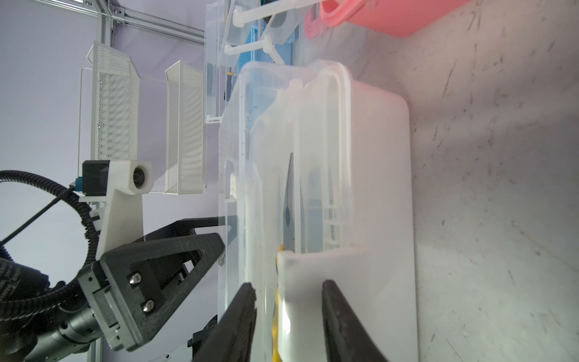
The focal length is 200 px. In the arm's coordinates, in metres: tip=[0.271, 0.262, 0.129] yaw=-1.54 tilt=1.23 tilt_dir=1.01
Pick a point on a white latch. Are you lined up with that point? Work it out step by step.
White latch: pixel (313, 276)
Going straight down, the gripper lands at: (287, 294)
Gap right in the picture ≈ 0.008 m
Gap up in the picture ≈ 0.010 m
Picture right, in the arm's axes = (cos(yaw), sin(yaw)) = (cos(-1.54), sin(-1.54)) = (0.031, -1.000)
Picture up, in the arm's axes = (-sin(yaw), cos(yaw)) = (1.000, 0.031)
Move = gap right × picture right + gap up × picture up = 0.008 × (0.031, -1.000) + 0.010 × (1.000, 0.031) = (0.010, -0.008) m
New position = tip + move = (0.271, 0.262) + (0.010, -0.008) = (0.281, 0.254) m
Distance to move = √(0.010² + (-0.008)²) = 0.013 m
Lined up (within 0.02 m)? 0.013 < 0.02, so yes
